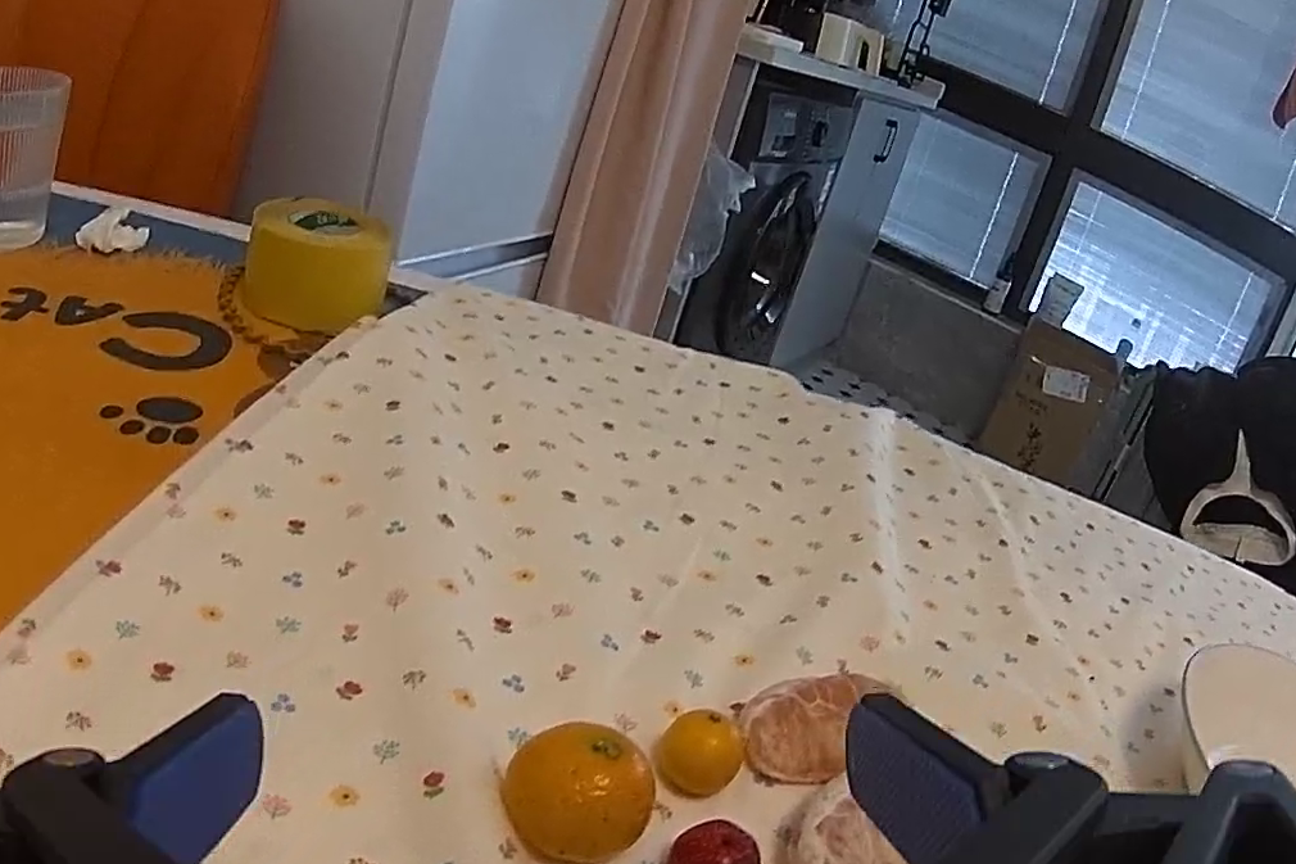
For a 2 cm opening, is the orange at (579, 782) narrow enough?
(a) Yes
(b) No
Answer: (b)
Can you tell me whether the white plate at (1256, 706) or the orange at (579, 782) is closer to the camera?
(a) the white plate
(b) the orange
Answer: (b)
